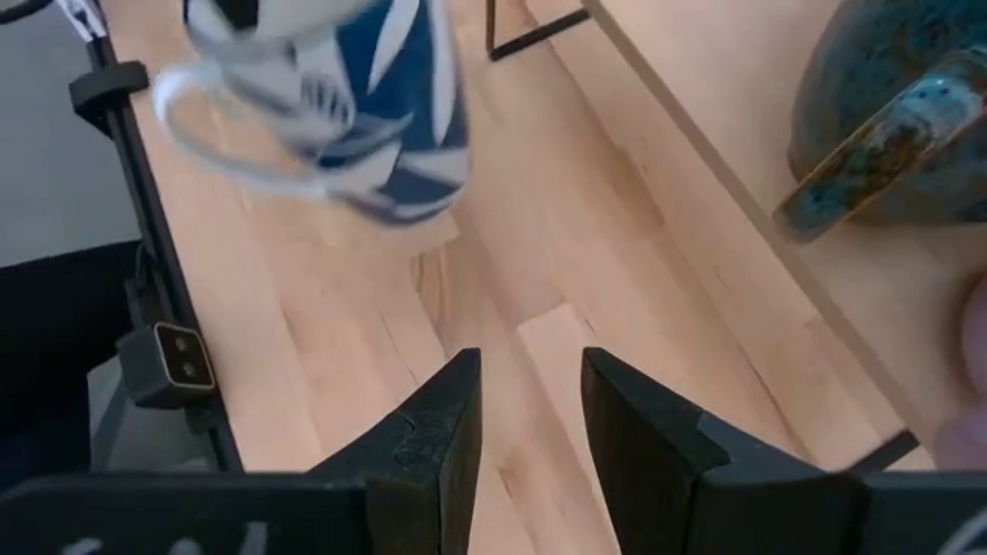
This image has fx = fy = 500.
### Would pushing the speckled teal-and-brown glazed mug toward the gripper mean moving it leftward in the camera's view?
yes

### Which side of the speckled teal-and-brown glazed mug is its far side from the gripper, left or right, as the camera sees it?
right

